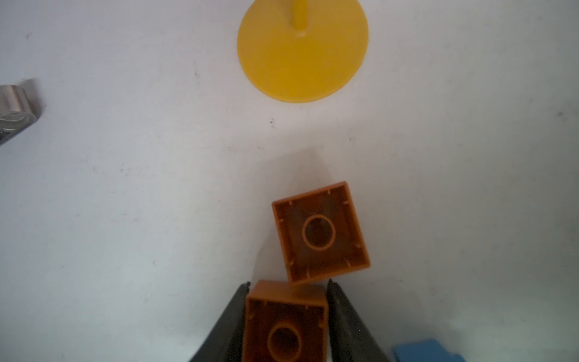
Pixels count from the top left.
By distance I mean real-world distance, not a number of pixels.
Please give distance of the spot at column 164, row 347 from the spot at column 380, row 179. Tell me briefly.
I get 13.6 centimeters.
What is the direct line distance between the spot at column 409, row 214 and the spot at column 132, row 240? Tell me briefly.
Just about 14.7 centimeters.
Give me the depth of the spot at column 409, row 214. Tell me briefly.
I'd estimate 9.8 centimeters.
